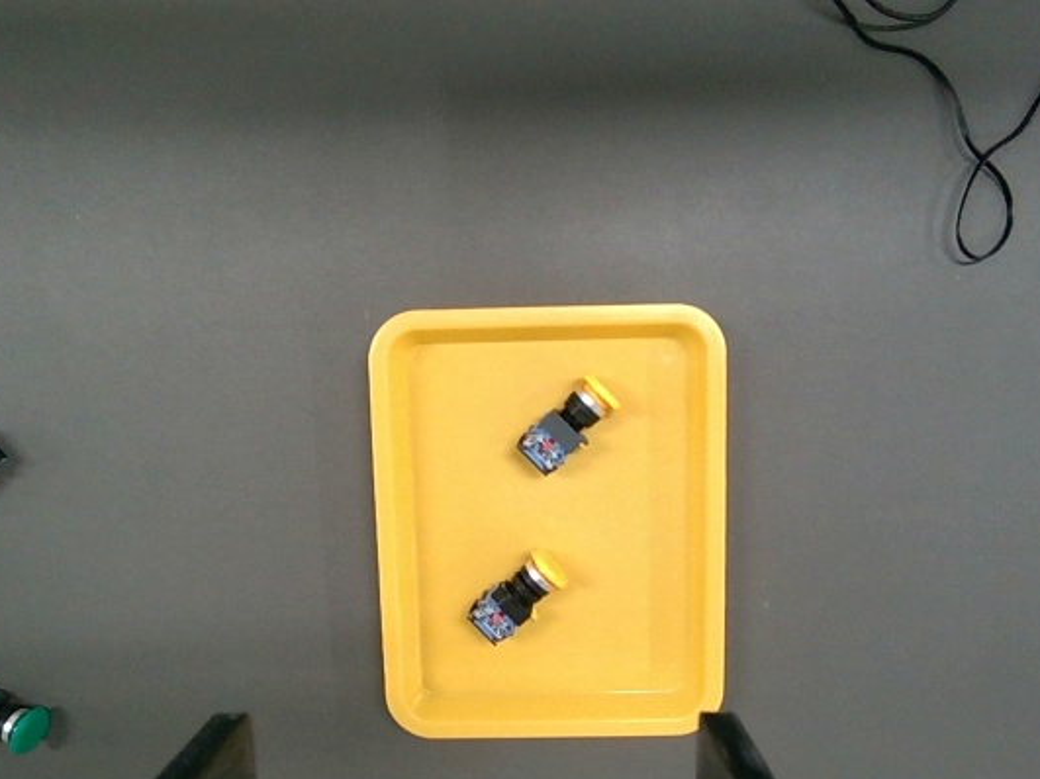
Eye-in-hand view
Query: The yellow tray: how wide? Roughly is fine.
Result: 26 centimetres
